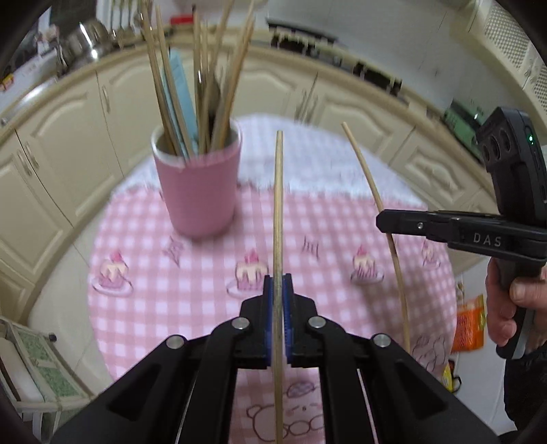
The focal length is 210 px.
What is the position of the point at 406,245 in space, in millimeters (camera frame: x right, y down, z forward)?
(208, 27, 287)

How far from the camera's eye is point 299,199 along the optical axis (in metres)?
0.286

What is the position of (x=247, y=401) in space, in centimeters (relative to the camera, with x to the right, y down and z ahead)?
(-2.6, 15.5, 14.1)

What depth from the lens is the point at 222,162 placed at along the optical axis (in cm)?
15.9

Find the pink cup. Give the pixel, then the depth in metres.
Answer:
[197, 191], 0.168 metres

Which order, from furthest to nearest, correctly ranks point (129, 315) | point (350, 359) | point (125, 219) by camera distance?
point (125, 219) → point (129, 315) → point (350, 359)

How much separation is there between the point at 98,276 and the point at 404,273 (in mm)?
390

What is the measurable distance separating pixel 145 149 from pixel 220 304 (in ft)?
4.099

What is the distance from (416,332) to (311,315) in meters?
0.230

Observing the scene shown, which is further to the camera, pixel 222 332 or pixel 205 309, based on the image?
pixel 205 309

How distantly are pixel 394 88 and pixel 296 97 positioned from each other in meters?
0.502

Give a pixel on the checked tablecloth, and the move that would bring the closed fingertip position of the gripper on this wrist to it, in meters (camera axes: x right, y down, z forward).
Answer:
[164, 290], offset (-0.110, 0.027, 0.051)

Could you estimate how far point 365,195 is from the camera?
0.326 metres

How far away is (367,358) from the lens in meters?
0.061

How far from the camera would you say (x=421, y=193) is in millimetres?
763

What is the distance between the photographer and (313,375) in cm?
16.5

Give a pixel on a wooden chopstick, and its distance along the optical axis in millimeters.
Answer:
[279, 205], 136 millimeters

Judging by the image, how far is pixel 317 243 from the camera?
25.3 centimetres

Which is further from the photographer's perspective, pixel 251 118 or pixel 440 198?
pixel 440 198

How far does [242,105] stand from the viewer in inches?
33.57
